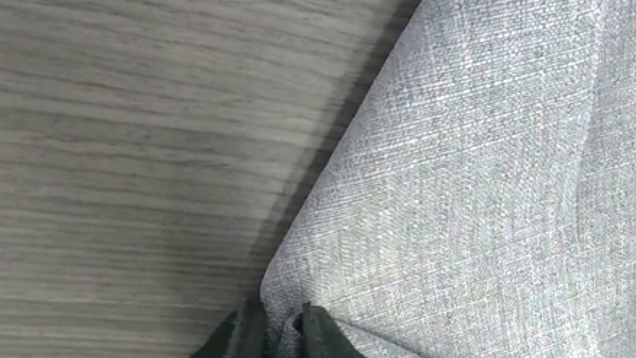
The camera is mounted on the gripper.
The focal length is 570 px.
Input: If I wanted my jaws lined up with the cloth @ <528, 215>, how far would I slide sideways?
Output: It's 7.1 centimetres to the right.
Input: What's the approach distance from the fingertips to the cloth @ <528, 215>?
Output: 2.8 centimetres forward.
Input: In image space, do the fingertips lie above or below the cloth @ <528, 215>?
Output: In the photo, the fingertips are below the cloth @ <528, 215>.
